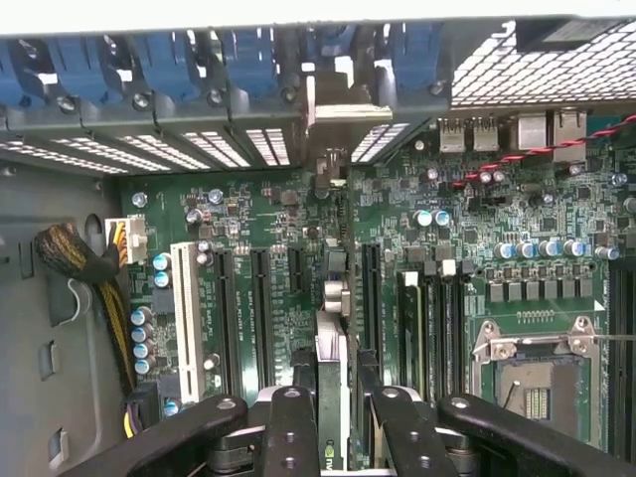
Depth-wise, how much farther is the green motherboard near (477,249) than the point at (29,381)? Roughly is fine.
73 mm

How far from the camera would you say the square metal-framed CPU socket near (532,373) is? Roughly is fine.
225 mm

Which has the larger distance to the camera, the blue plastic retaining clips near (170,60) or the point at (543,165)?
The point at (543,165)

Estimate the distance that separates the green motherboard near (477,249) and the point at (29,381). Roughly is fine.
220 mm

